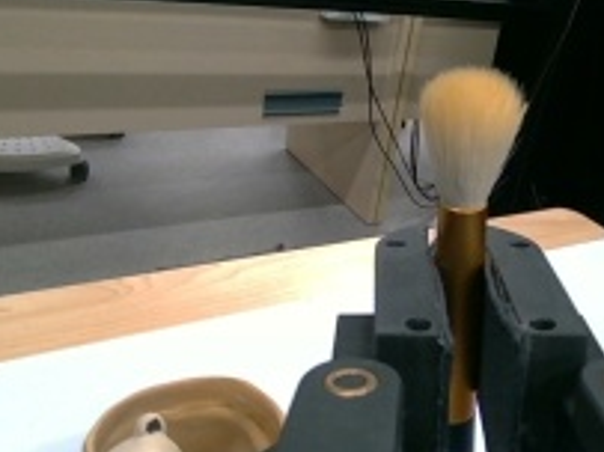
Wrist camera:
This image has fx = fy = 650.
* **pixel (93, 245) distance from pixel (328, 99) (metres):** 0.68
* **camera range to pixel (313, 40) (metres):** 1.54
* **pixel (367, 159) camera range (metres):** 1.84
* **Euclidean distance pixel (566, 60) to pixel (313, 40) (metres):** 0.59
* **further back: pixel (93, 245) or pixel (394, 7):** pixel (93, 245)
* **pixel (328, 99) z distance from camera (metres):** 1.65
